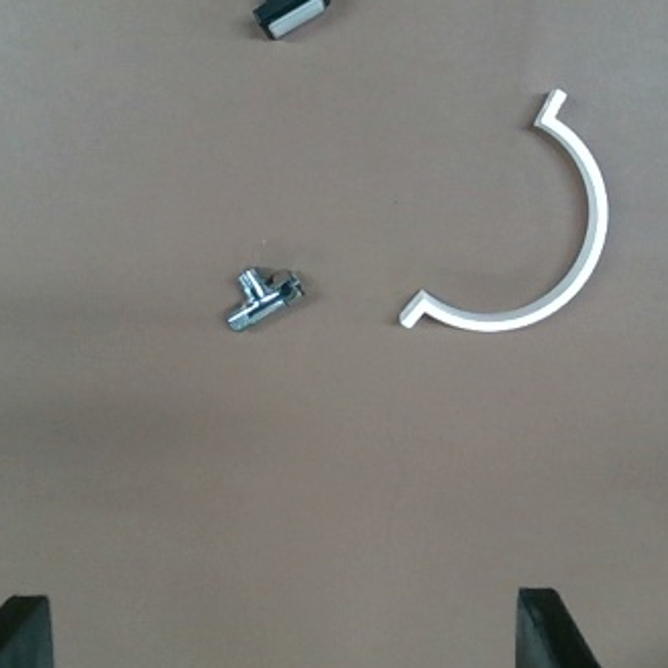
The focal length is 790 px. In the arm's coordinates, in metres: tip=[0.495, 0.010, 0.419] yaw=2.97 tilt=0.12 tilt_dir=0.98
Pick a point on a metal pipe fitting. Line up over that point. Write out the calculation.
Metal pipe fitting: pixel (265, 296)
Where the gripper would land: (352, 283)
Gap right in the picture ≈ -0.062 m
Gap up in the picture ≈ -0.006 m
Picture right, in the arm's axes = (cos(yaw), sin(yaw)) = (cos(2.97), sin(2.97)) = (-0.985, 0.171)
Picture up, in the arm's axes = (-sin(yaw), cos(yaw)) = (-0.171, -0.985)
Move = gap right × picture right + gap up × picture up = -0.062 × (-0.985, 0.171) + (-0.006) × (-0.171, -0.985) = (0.062, -0.005) m
New position = tip + move = (0.495, 0.010) + (0.062, -0.005) = (0.557, 0.005) m
Length of the move = √(0.062² + (-0.005)²) = 0.062 m
Lined up to begin with (within 0.02 m)? 0.062 ≥ 0.02, so no
